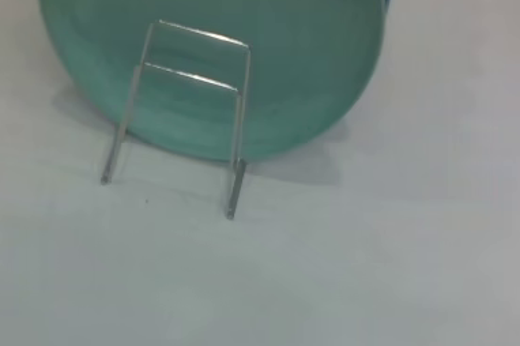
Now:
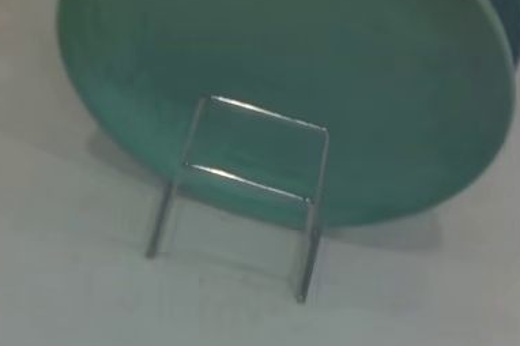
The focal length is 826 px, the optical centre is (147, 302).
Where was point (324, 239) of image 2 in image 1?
[248, 174]
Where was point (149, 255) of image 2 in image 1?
[103, 180]
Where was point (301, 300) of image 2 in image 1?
[230, 217]
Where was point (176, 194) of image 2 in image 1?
[125, 135]
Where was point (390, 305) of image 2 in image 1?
[302, 223]
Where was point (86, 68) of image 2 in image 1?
[57, 14]
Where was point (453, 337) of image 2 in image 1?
[354, 246]
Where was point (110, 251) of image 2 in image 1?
[70, 178]
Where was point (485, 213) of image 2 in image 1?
[374, 160]
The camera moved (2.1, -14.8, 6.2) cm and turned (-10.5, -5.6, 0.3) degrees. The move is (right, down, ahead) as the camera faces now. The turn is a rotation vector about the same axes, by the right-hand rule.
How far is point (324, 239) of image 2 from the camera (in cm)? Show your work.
Match in image 1: (248, 174)
Lens distortion: small
With the camera's turn undone = (248, 174) rotated by (10.5, 5.6, -0.3) degrees = (337, 8)
Parallax in y = 8 − 239 = -231 px
Pixels from centre = 8 − 302 = -294 px
Depth = (focal length × move down − pixels from centre × move ahead) / parallax = (826 × (-14.8) − (-294) × 6.2) / (-231) = (-12224.8 − (-1822.8)) / (-231) = -10402 / (-231) = 45.0 cm
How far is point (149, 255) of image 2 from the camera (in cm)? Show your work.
Match in image 1: (103, 180)
Lens distortion: small
With the camera's turn undone = (103, 180) rotated by (10.5, 5.6, -0.3) degrees = (183, 19)
Parallax in y = 19 − 255 = -236 px
Pixels from centre = 19 − 302 = -283 px
Depth = (focal length × move down − pixels from centre × move ahead) / parallax = (826 × (-14.8) − (-283) × 6.2) / (-236) = (-12224.8 − (-1754.6)) / (-236) = -10470.2 / (-236) = 44.4 cm
